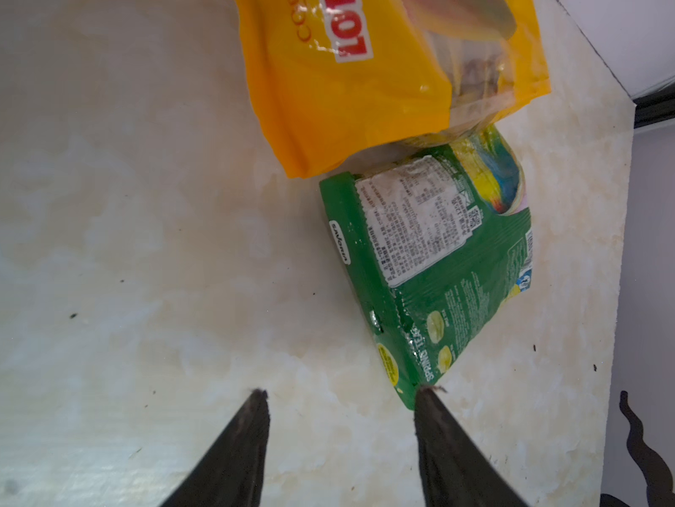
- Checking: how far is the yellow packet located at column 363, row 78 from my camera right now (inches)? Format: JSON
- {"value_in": 3.8}
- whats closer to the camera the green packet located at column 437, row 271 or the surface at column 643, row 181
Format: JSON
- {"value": "green packet located at column 437, row 271"}
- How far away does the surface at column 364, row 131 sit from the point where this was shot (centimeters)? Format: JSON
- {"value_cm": 9.8}
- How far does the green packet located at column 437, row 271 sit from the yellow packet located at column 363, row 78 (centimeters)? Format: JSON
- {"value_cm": 10.2}
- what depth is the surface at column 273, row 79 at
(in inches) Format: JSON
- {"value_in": 3.8}
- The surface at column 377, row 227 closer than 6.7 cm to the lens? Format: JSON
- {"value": false}
